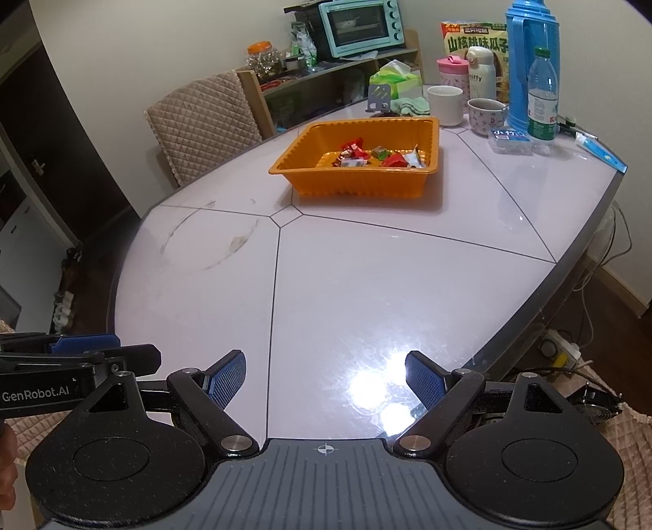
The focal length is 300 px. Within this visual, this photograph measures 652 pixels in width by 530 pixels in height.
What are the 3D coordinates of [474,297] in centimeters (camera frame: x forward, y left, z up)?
(32.4, -17.3, -1.9)

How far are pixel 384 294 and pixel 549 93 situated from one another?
50.1 centimetres

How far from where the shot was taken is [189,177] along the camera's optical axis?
3.958 ft

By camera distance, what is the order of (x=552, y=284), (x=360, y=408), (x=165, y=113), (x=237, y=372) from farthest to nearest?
(x=165, y=113) → (x=552, y=284) → (x=360, y=408) → (x=237, y=372)

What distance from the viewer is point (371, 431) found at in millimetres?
262

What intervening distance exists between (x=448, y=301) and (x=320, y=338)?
0.153m

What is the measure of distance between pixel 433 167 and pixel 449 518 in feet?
1.393

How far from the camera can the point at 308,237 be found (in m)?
0.454

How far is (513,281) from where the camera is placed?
321 millimetres

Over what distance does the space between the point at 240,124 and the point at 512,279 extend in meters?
1.261

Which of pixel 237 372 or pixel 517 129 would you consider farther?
pixel 517 129

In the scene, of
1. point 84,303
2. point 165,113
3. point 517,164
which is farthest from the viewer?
point 84,303

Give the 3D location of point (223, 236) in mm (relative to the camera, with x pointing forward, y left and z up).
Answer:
(515, 180, 80)

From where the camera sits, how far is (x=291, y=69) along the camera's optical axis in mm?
1093

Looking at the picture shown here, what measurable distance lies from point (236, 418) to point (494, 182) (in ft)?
1.706

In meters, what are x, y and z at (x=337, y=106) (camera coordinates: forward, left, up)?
(1.450, -0.066, 0.944)

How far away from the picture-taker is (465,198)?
43.3 centimetres

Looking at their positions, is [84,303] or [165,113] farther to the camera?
[84,303]

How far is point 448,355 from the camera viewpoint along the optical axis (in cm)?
29.1

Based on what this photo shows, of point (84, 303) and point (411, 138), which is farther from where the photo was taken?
point (84, 303)

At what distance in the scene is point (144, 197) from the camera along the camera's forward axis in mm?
1366

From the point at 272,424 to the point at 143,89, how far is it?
4.994 ft

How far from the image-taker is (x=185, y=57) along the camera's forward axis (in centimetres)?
104.0
